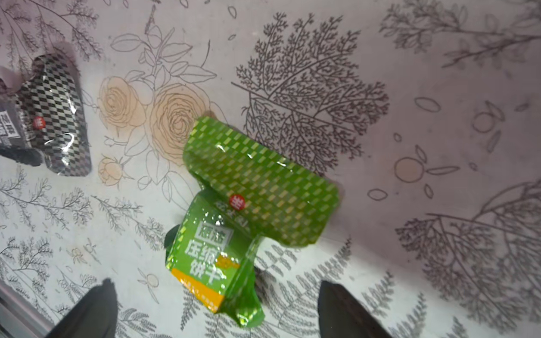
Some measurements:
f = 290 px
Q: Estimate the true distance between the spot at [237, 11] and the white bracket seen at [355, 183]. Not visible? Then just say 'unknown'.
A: unknown
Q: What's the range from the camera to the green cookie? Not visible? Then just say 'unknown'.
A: 126 millimeters.
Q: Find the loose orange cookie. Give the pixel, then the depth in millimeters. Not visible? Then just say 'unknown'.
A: unknown
